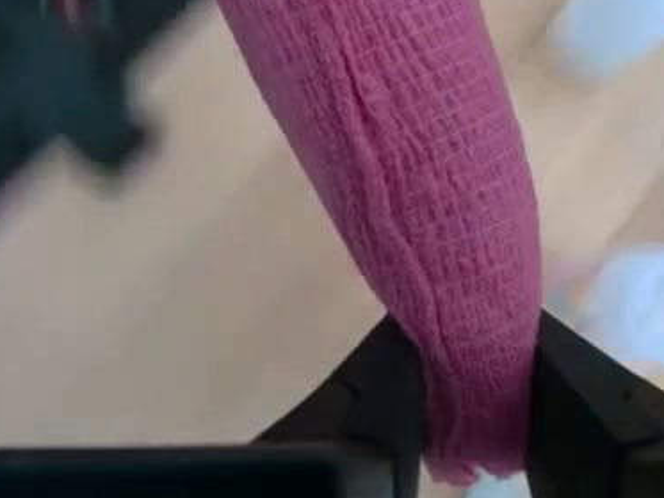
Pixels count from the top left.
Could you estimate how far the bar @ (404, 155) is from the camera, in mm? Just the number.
74
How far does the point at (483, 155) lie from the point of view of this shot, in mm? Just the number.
75
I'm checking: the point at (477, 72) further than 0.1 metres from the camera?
no
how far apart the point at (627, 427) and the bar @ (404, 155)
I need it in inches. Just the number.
1.6
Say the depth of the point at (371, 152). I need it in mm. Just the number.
74
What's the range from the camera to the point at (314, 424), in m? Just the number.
0.064
